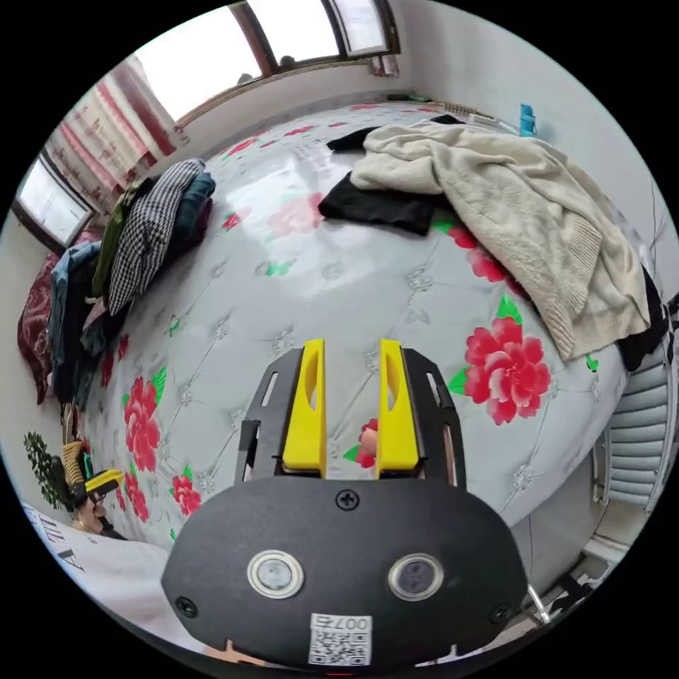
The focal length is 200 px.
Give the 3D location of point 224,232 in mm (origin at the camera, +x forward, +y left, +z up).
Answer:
(379, 274, 268)

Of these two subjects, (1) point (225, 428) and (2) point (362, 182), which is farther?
(2) point (362, 182)

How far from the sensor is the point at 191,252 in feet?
1.28

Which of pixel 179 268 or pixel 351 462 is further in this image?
pixel 179 268

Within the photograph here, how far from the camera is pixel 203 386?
0.849 feet

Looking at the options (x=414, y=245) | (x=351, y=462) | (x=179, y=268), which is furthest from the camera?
(x=179, y=268)

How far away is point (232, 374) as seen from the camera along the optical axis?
25.6cm

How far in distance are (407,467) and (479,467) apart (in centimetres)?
20.1

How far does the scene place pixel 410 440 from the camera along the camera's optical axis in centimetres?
6.5

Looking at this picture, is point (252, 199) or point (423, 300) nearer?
point (423, 300)

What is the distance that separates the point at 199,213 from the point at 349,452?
1.963 ft

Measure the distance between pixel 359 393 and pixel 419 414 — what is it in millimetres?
151

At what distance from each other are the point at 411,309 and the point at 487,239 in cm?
18.2

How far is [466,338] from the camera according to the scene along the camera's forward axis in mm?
216

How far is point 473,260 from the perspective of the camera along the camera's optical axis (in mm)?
246

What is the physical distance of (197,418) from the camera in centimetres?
24.3

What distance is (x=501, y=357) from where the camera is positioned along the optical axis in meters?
0.20

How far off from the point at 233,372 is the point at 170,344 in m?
0.19

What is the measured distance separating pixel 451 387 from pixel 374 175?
40.5cm

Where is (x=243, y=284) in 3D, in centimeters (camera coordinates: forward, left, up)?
(30.6, 16.4, 10.3)

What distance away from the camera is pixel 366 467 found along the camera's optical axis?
0.639ft

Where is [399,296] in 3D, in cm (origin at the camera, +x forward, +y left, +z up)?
(24.9, -7.7, 6.5)

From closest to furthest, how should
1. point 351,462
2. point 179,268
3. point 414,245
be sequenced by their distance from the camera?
1. point 351,462
2. point 414,245
3. point 179,268
